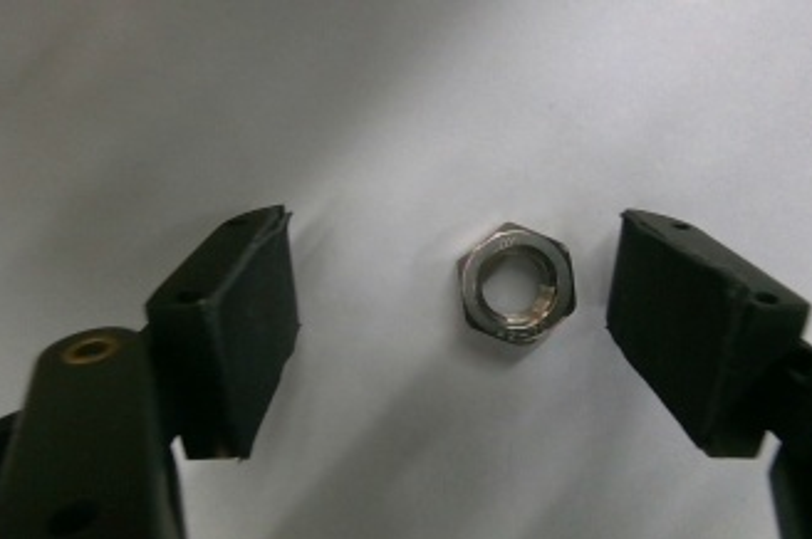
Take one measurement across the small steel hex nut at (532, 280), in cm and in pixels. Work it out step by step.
Real span ≈ 2.1 cm
Opposite edges: (460, 289), (573, 276)
Span in the image = √((573 − 460)² + (289 − 276)²) = 114 px
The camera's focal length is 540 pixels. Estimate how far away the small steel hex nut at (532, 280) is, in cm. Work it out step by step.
Distance from the camera = focal length × real span / span in the image = 540 × 2.1 / 114 = 9.9 cm
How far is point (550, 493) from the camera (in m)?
0.113
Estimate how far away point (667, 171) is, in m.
0.108
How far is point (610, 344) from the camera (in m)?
0.111
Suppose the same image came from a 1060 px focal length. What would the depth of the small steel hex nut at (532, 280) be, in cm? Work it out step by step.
Distance from the camera = focal length × real span / span in the image = 1060 × 2.1 / 114 = 19.5 cm
